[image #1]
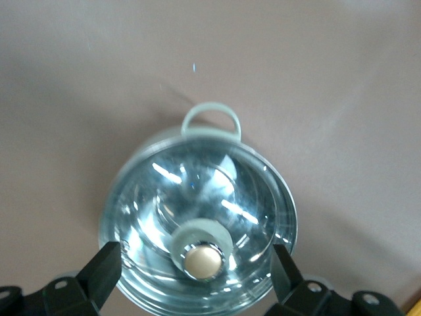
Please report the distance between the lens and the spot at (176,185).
Approx. 41.0 cm

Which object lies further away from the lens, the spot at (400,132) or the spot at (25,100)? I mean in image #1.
The spot at (400,132)

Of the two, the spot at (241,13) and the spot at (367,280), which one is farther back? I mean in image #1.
The spot at (367,280)

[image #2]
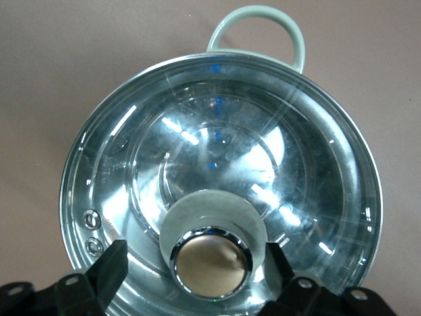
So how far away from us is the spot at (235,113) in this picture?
Approx. 23.2 cm

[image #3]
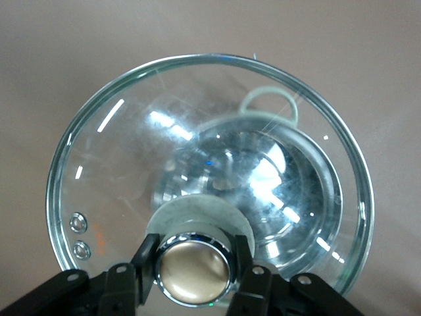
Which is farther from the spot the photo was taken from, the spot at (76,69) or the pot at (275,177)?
The spot at (76,69)

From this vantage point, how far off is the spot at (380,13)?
Approx. 38.9 cm

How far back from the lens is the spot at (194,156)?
Approx. 22.4 cm

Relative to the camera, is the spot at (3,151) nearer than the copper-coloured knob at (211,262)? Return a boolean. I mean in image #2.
False

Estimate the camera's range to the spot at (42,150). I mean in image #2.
Approx. 32.8 cm

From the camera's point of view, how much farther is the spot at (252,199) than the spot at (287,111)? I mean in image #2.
Approx. 6.0 cm

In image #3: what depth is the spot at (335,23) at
Approx. 39.4 cm

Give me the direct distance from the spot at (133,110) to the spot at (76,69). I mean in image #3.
Approx. 31.2 cm

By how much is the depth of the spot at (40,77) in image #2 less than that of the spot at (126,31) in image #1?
6.8 cm

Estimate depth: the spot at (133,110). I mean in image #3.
Approx. 19.5 cm

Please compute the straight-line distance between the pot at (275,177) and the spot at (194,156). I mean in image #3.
Approx. 7.3 cm

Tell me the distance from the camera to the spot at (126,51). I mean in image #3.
Approx. 41.9 cm

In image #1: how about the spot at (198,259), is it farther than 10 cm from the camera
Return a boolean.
True

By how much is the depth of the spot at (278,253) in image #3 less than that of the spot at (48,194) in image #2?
12.0 cm

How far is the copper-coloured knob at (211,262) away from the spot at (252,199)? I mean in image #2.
Approx. 12.6 cm

